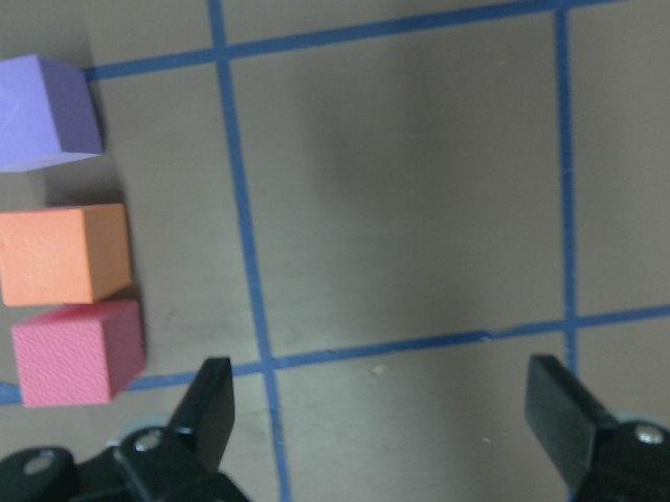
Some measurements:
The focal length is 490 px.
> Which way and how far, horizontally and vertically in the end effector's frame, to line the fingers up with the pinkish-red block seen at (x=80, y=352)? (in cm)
left by 18.1cm, down by 5.7cm
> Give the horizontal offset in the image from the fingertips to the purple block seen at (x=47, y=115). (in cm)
left by 19.0cm
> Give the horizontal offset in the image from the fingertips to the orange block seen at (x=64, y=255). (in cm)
left by 19.5cm
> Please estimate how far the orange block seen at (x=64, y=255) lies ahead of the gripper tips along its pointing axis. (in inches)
~6.1in
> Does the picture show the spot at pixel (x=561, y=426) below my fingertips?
yes
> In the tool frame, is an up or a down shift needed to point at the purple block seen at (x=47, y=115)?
up
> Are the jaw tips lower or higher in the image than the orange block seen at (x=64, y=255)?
lower
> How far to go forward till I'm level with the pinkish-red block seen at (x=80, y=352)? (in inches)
~5.4in
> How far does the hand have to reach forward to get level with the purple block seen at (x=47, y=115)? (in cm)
~14.6cm
